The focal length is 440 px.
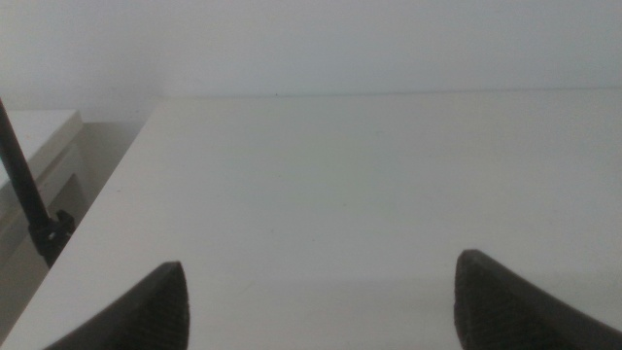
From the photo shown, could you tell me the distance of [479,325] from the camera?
104 millimetres

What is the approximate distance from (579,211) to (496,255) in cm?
10.3

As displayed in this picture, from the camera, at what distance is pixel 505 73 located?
61.2 centimetres

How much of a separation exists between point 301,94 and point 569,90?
37.3 centimetres

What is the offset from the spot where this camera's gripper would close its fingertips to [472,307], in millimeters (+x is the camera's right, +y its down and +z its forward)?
(34, 3, -12)

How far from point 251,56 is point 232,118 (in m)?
0.09

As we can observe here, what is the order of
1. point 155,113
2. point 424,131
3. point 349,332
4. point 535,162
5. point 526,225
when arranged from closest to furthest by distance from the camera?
point 349,332 → point 526,225 → point 535,162 → point 424,131 → point 155,113

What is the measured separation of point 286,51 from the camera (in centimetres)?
57.9

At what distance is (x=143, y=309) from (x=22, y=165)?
0.38 meters

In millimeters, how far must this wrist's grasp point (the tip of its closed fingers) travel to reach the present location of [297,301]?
195

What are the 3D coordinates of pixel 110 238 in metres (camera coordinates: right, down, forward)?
(-0.171, 0.051, 0.368)

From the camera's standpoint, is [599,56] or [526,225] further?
[599,56]

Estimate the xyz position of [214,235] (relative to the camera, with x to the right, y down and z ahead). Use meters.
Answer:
(-0.084, 0.049, 0.366)

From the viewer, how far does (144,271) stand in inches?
13.13

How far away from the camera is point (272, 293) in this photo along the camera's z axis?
0.31 meters

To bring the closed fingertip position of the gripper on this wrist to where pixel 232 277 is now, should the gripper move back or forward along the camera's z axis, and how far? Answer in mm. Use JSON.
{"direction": "forward", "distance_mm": 206}

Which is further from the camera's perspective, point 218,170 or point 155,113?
point 155,113

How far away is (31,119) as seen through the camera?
550 mm

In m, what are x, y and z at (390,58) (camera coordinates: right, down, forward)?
(0.100, -0.159, 0.593)

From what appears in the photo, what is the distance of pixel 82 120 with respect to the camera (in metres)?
0.62

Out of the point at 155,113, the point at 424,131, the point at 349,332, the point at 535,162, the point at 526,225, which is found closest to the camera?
the point at 349,332

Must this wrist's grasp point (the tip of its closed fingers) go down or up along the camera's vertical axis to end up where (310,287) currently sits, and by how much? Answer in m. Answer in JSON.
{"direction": "down", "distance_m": 0.050}

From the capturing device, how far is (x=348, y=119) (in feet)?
1.83

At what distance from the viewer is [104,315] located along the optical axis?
88 mm

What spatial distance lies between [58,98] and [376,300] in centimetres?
53.1

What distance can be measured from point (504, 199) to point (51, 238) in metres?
0.42

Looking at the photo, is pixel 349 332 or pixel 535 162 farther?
pixel 535 162
